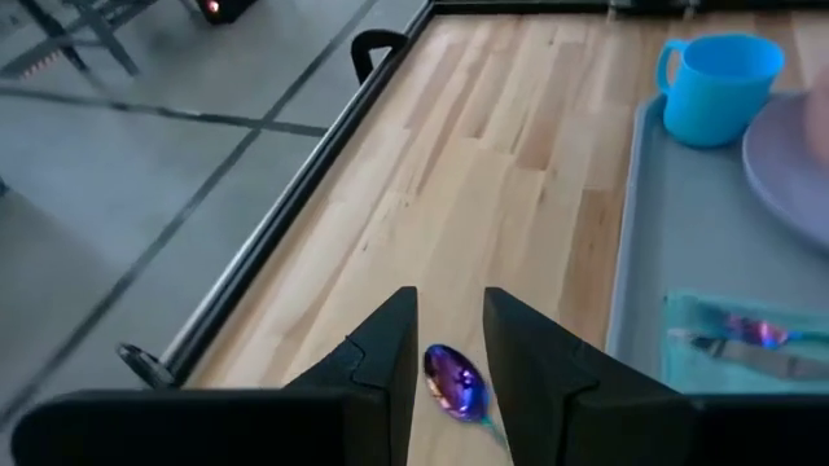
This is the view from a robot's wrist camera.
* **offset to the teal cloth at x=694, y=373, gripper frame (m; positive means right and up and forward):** 0.202, -0.151, 0.167
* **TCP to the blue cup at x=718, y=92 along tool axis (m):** 0.328
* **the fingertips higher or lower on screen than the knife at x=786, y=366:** higher
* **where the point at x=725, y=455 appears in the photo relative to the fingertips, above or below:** below
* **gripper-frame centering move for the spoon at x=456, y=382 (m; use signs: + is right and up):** 0.020, -0.169
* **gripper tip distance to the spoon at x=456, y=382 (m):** 0.248
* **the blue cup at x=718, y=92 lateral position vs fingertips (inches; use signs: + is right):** 11.0
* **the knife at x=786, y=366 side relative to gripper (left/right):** right
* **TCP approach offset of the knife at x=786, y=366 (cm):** 16.3
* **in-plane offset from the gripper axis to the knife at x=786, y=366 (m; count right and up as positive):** 0.265, -0.142
